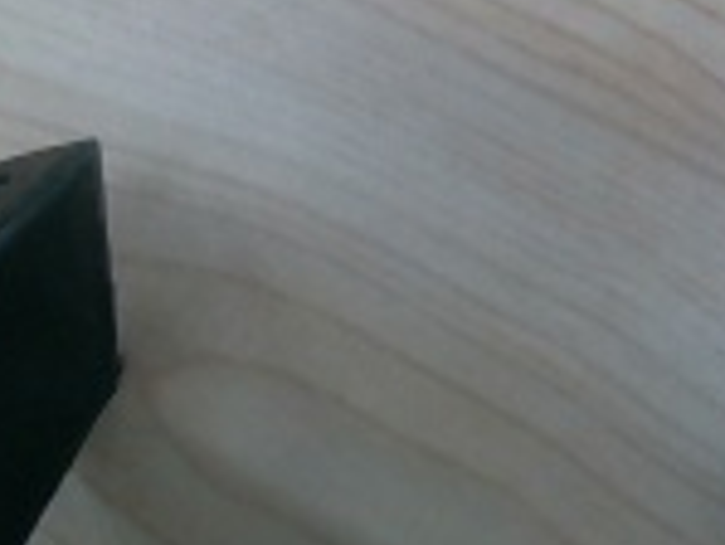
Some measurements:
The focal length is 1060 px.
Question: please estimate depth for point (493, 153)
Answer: ~111 millimetres.

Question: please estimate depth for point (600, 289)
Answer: ~106 millimetres.

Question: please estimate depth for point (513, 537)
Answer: ~99 millimetres.

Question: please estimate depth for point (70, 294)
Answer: ~85 millimetres.

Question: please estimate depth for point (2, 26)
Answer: ~119 millimetres.

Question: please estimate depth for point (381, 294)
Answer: ~107 millimetres.

